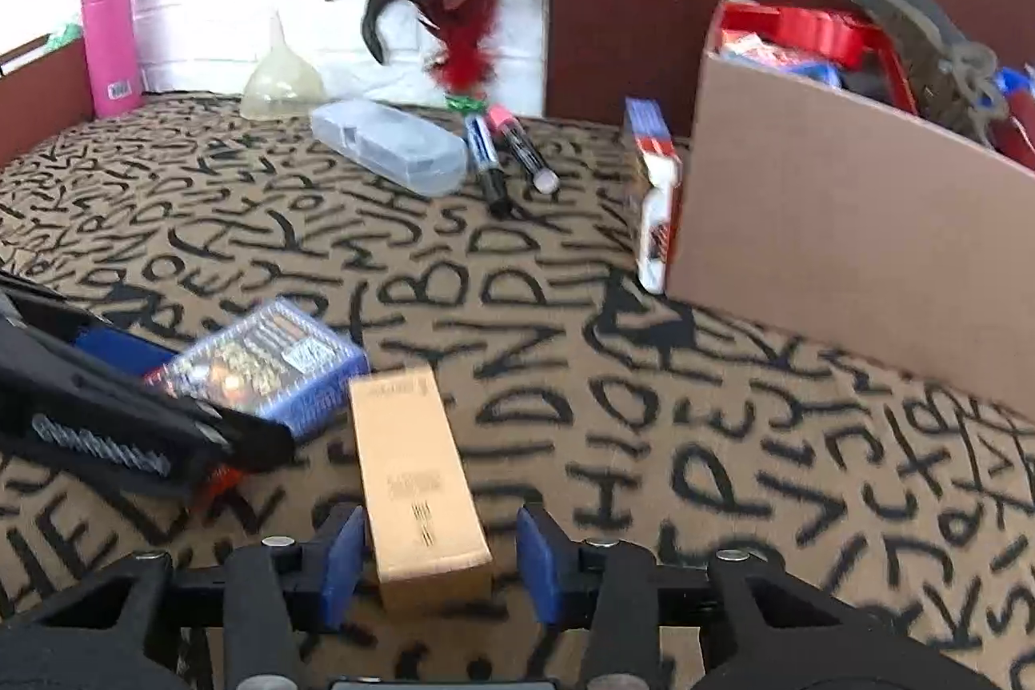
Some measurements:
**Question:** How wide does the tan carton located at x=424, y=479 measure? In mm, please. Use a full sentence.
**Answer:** Measured across, the tan carton located at x=424, y=479 comes to 29 mm.

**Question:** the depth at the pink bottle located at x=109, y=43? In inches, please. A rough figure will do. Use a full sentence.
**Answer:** The range from the camera to the pink bottle located at x=109, y=43 is 22 in.

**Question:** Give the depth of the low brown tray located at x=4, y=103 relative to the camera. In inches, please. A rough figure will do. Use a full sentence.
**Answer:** In this image, the depth of the low brown tray located at x=4, y=103 is roughly 19 in.

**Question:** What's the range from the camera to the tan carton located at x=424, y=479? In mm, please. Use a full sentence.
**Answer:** The tan carton located at x=424, y=479 appears at a camera distance of 169 mm.

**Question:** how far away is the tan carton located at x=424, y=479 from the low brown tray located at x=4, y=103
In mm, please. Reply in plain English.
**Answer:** Straight-line distance, the low brown tray located at x=4, y=103 to the tan carton located at x=424, y=479: 677 mm.

